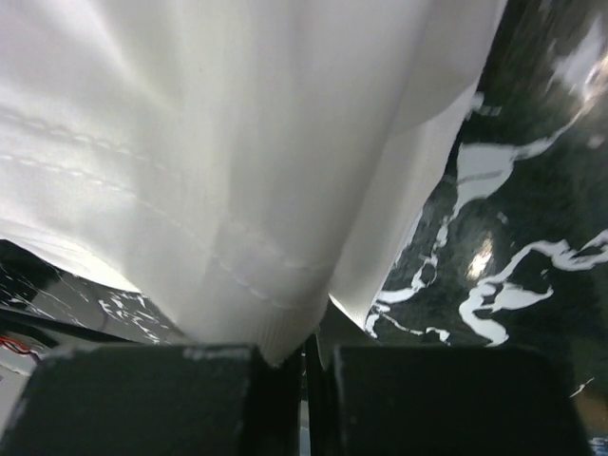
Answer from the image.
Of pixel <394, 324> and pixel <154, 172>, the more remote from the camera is pixel <394, 324>.
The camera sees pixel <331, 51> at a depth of 70 mm.
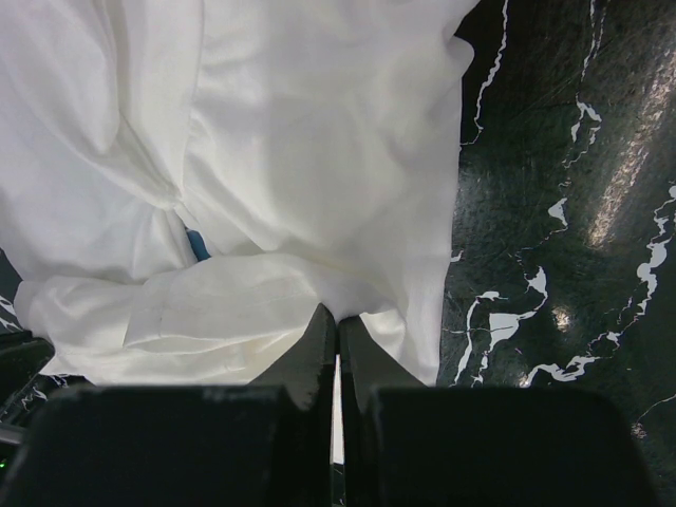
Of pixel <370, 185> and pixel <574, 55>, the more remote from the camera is pixel <370, 185>.
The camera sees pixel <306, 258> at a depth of 160 mm.
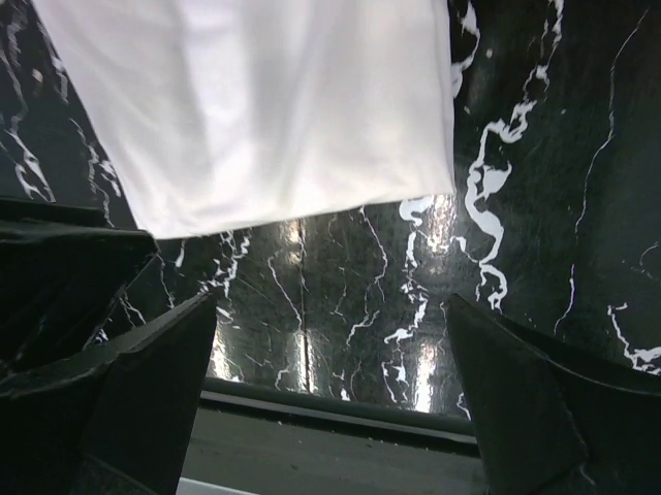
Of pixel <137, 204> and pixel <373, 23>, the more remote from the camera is pixel <137, 204>.
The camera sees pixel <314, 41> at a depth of 209 mm.
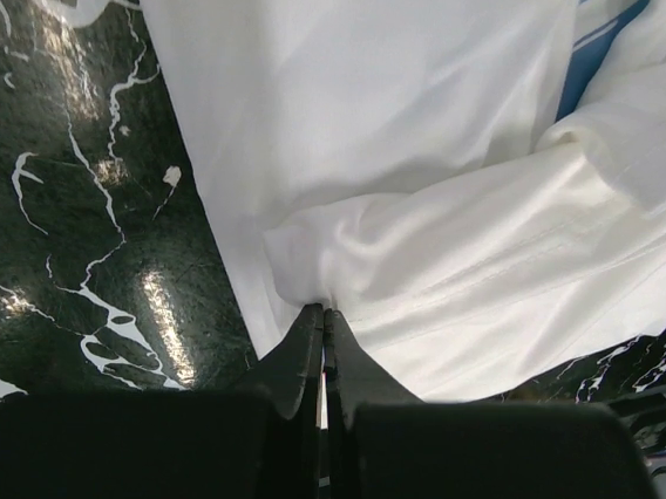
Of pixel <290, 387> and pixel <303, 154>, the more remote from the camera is pixel <303, 154>.
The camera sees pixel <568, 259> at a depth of 177 mm.
